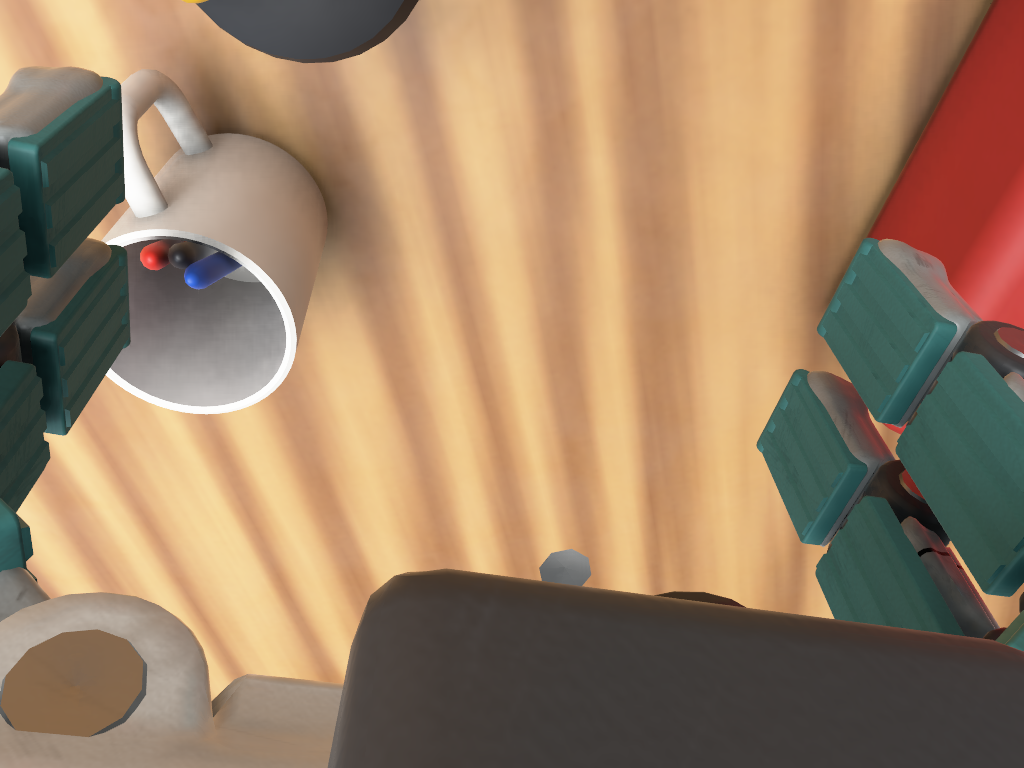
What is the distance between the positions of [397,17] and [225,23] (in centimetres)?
4.7

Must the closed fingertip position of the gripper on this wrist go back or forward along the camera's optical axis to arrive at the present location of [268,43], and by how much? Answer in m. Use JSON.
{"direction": "forward", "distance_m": 0.090}

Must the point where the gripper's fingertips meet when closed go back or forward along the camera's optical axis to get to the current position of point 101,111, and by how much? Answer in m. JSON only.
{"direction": "back", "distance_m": 0.029}

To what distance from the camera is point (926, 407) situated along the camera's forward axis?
0.399 feet

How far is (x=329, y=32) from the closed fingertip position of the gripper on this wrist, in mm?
128

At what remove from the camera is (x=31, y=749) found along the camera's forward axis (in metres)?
0.046

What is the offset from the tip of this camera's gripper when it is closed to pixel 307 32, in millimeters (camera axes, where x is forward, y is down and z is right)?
(87, -81, -52)

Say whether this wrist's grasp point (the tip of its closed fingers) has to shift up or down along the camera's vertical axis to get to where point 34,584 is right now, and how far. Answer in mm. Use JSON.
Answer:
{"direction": "down", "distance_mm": 31}

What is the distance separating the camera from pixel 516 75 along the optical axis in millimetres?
342

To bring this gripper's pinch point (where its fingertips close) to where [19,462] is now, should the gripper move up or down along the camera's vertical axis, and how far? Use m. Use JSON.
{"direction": "down", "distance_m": 0.027}

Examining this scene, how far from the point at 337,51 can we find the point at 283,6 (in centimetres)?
1.9

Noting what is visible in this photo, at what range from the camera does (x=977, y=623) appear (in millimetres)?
118

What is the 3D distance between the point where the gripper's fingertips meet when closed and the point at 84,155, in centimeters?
6.5

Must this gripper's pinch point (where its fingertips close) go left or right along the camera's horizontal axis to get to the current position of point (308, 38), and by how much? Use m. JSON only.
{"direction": "left", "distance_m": 0.052}

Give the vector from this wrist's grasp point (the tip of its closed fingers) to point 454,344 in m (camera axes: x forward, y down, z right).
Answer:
(0.269, -0.003, -0.024)

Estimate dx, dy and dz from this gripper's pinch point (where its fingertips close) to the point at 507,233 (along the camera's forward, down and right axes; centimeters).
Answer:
(23.4, -5.1, 0.2)

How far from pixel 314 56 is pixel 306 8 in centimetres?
1.5

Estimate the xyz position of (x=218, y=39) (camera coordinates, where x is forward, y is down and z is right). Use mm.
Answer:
(330, -133, -114)

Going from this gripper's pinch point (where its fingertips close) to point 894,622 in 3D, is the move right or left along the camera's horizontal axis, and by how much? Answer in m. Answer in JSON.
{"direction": "right", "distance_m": 0.059}

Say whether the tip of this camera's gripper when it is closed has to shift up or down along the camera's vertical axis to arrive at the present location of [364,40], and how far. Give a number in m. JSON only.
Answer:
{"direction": "up", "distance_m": 0.080}
